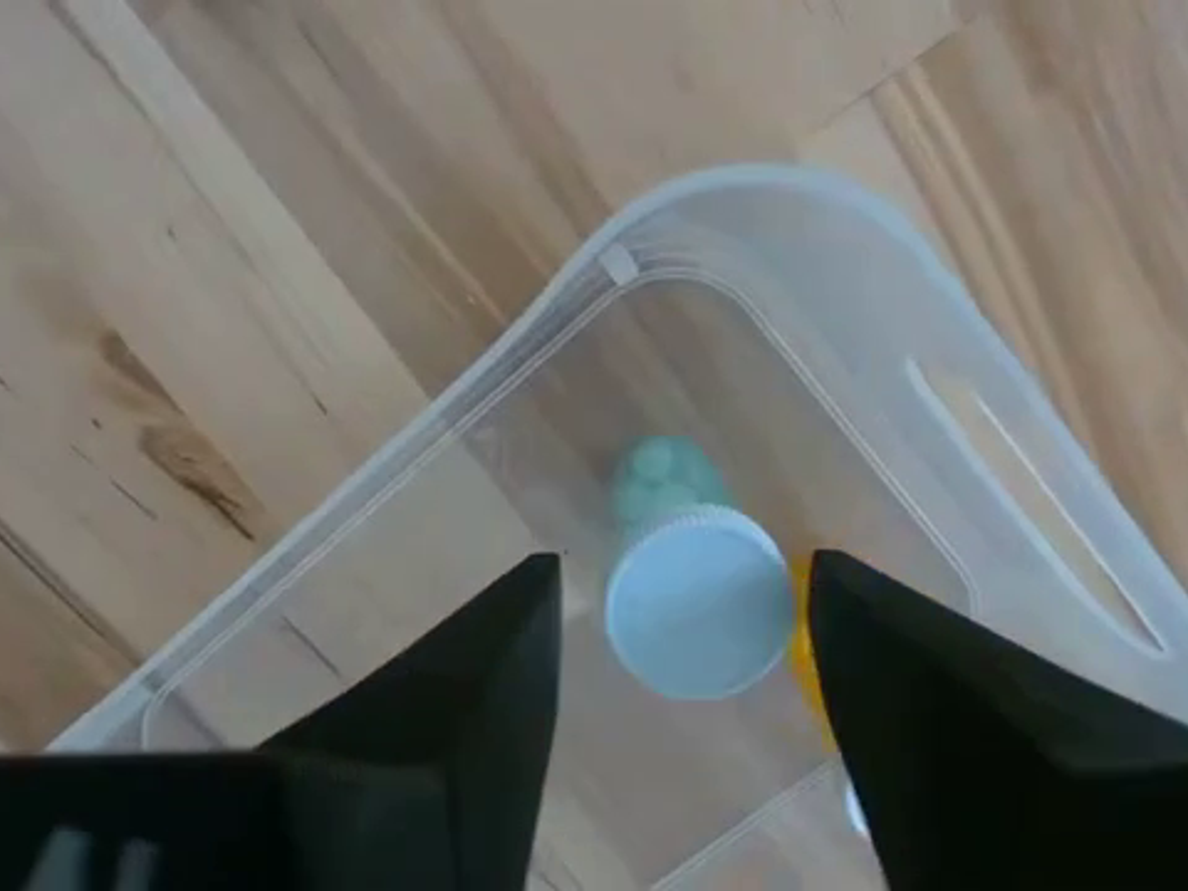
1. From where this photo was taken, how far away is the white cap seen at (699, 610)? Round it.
~4 in.
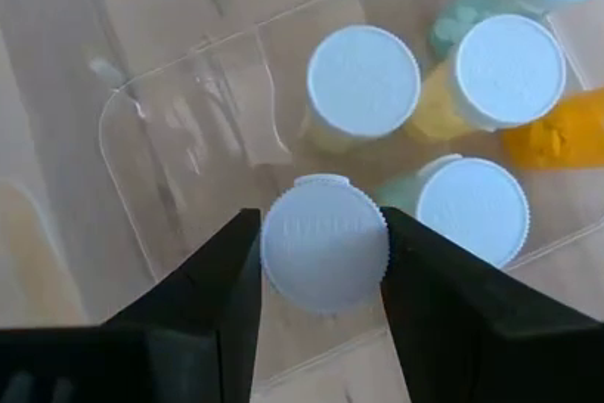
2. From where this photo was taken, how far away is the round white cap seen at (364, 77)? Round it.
~4 in.
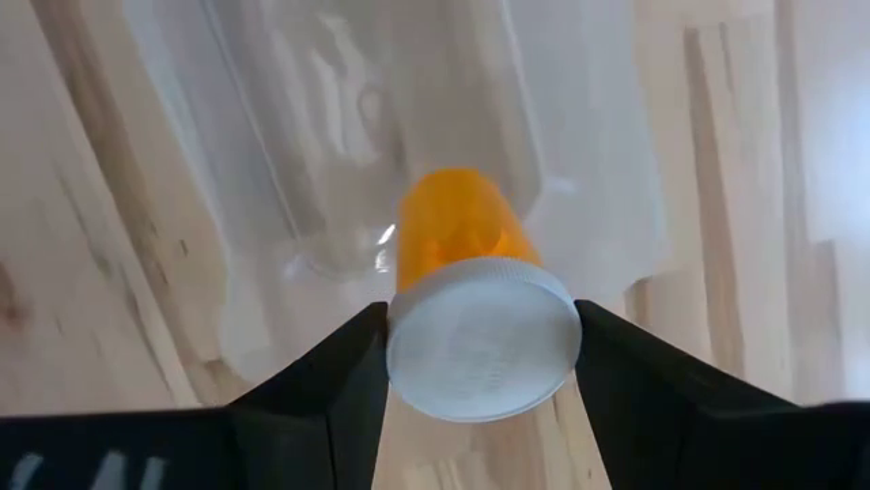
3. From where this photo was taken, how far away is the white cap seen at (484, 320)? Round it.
~4 in.
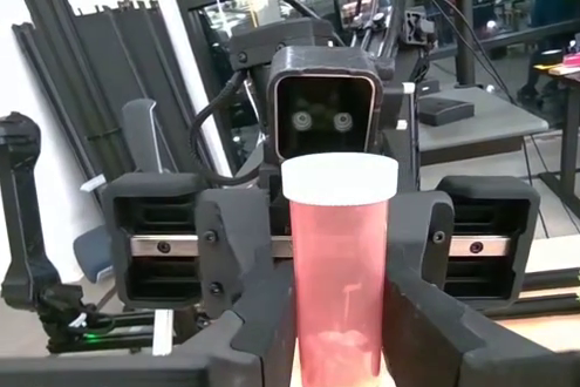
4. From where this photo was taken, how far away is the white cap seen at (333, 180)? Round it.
~3 in.
